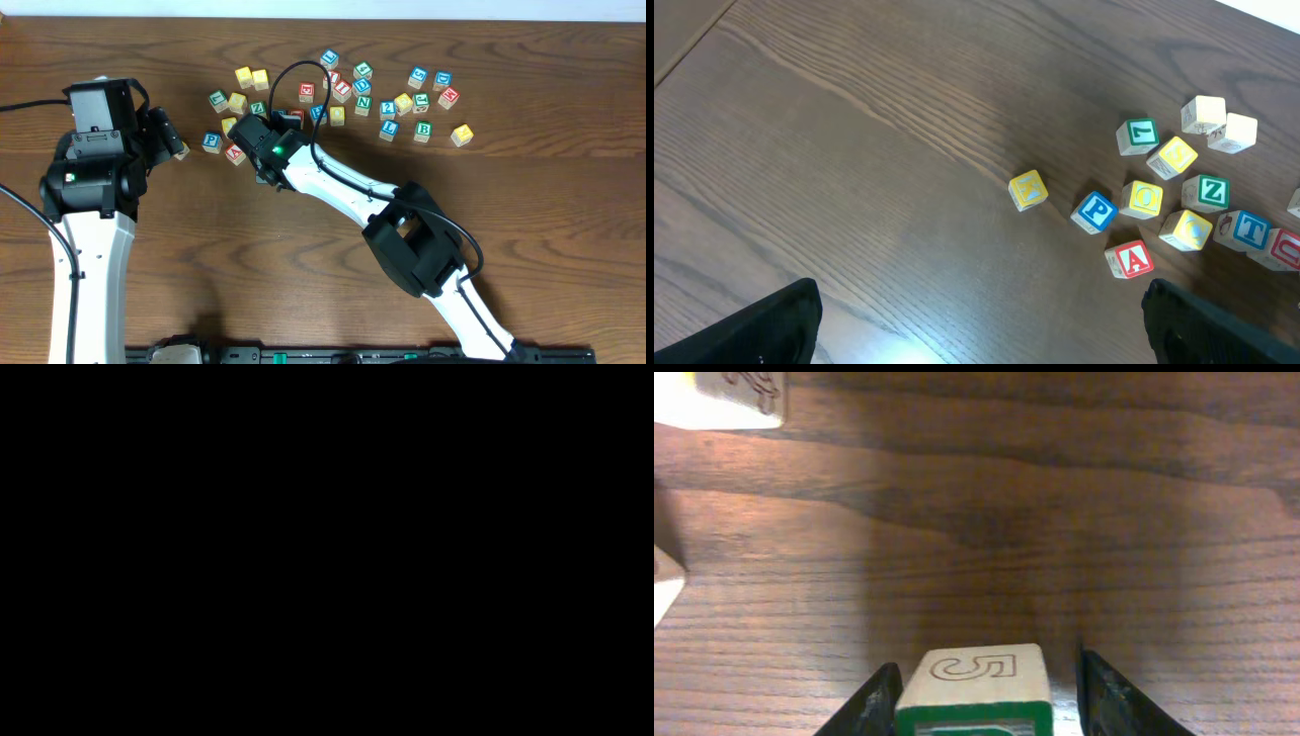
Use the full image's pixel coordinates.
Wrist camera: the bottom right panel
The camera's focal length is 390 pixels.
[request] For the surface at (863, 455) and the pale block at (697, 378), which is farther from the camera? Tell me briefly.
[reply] The surface at (863, 455), by depth.
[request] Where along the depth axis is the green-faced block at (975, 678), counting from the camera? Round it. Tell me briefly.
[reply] The camera is 8 centimetres from the green-faced block at (975, 678).
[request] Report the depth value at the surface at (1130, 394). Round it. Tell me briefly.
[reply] 9 centimetres or so.
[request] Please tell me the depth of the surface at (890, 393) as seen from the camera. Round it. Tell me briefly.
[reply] The depth is 10 centimetres.
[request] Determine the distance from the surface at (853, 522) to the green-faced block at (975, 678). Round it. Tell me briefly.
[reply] They're about 5 centimetres apart.
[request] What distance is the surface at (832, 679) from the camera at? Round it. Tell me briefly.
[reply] Somewhere near 11 centimetres.
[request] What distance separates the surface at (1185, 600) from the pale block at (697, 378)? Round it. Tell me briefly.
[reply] About 12 centimetres.
